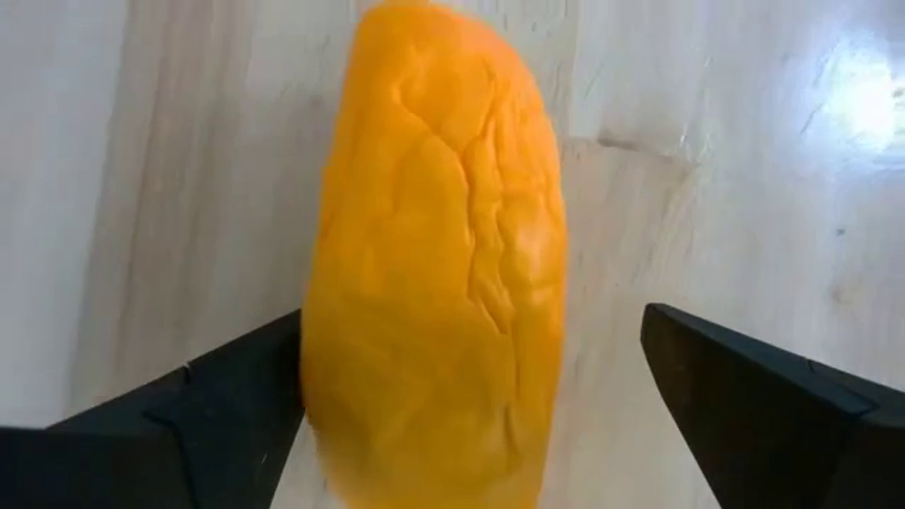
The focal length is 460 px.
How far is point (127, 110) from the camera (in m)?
0.114
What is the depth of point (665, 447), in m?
0.132
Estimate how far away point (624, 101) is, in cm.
13.7
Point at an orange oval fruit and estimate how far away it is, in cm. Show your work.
Location: (440, 255)
Endpoints: (315, 250), (565, 264)
Span in the image = sqrt((565 - 315)**2 + (264 - 250)**2) = 250 px
True span ~ 4.5 cm
Distance = focal length * true span / span in the image = 460 * 4.5 / 250 = 8.3 cm
